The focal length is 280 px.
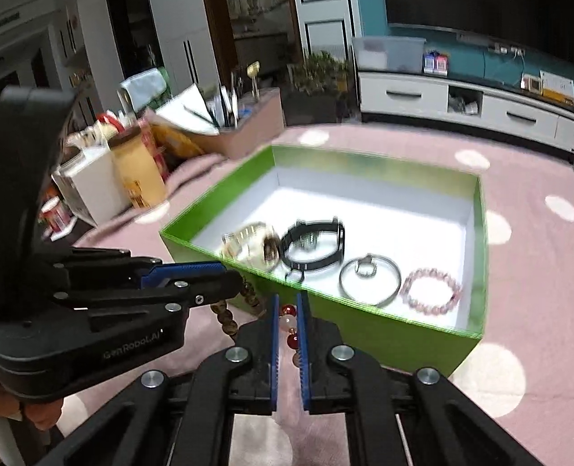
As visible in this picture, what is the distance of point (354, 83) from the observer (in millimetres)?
1780

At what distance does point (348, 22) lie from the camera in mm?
1566

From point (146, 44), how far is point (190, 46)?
166.7cm

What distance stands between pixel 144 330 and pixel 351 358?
74 mm

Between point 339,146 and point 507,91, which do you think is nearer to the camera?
point 339,146

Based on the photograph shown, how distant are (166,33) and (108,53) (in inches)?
43.84

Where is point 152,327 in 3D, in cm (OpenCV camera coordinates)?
(-5.1, 3.6, 9.3)

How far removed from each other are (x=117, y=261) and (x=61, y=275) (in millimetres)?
40

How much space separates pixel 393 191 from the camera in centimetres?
31.6

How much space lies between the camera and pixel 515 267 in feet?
0.747

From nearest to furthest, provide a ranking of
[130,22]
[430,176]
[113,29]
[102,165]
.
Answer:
[430,176] → [102,165] → [113,29] → [130,22]

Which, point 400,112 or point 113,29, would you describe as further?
point 113,29

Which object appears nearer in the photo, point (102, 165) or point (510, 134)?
point (102, 165)

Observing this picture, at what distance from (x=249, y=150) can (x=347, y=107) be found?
1598mm

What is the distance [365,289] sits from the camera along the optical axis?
0.250 metres

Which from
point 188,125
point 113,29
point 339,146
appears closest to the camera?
point 188,125

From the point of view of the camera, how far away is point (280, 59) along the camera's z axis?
10.772ft

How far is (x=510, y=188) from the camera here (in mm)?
333

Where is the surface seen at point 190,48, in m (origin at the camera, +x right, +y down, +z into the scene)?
(-0.988, -1.867, 2.243)

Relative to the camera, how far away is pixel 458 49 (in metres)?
1.345

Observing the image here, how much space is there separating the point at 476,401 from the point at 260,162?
14.04 inches

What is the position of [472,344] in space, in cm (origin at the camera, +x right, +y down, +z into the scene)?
(10.7, 6.5, 12.5)

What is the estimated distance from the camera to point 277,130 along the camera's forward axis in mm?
593
